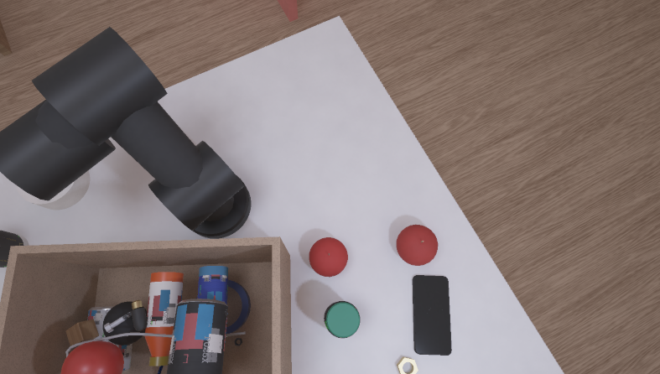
Relative to the camera, the can at (x=197, y=343) sits at a depth of fifty-three centimetres.
From the camera's viewpoint, the farther of point (x=85, y=34) and the phone at (x=431, y=315) is point (x=85, y=34).
The nut at (x=413, y=370) is at a depth of seventy-one centimetres.
distance from the nut at (x=413, y=370) to the jar at (x=341, y=319) is roughly nineteen centimetres
The distance from the camera to the jar at (x=341, y=319) is sixty-four centimetres.
Between point (x=62, y=323) and point (x=637, y=262), the object deeper in the scene is point (x=637, y=262).
